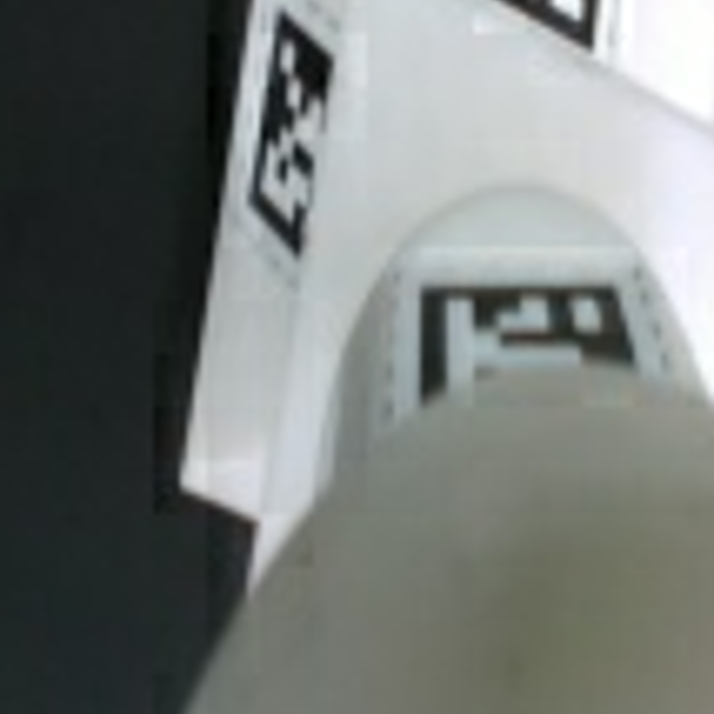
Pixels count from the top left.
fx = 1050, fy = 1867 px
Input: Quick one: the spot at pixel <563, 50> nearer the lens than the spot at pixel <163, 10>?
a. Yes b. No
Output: a.
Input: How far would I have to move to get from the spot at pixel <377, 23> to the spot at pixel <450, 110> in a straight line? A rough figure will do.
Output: 1 centimeter
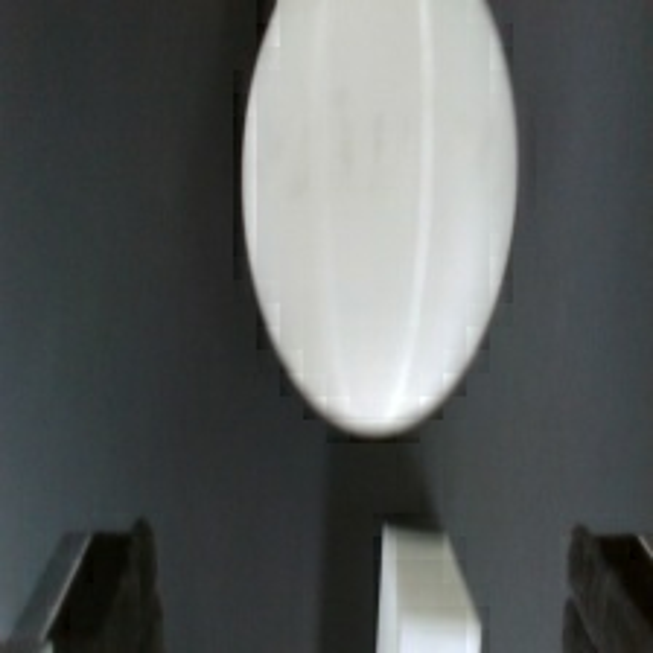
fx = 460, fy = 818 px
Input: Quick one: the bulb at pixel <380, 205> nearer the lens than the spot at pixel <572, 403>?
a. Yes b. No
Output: a.
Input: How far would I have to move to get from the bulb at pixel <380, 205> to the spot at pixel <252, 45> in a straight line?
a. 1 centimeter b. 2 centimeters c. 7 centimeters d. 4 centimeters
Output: c.
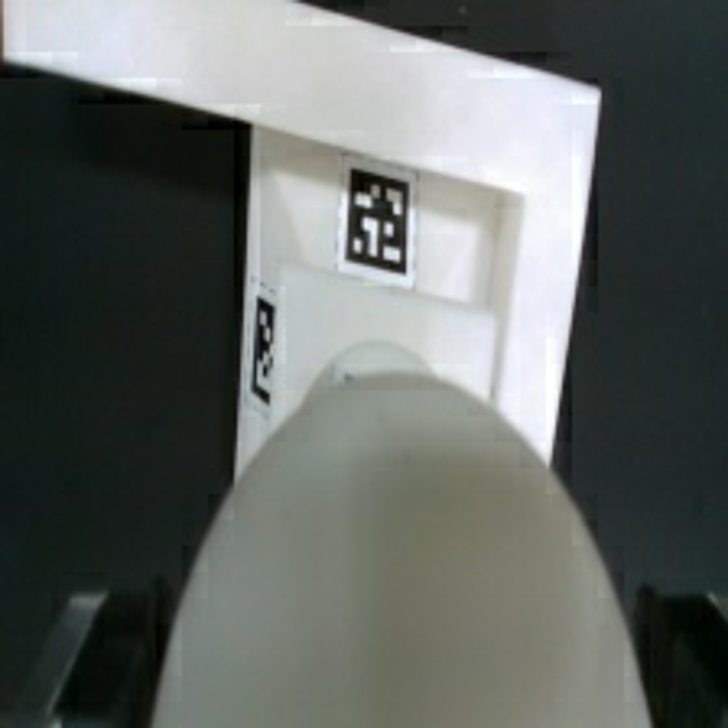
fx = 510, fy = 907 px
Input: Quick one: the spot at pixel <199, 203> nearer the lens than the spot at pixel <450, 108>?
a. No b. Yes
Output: a.
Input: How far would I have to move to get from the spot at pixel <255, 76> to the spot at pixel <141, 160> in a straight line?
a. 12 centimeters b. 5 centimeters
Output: b.
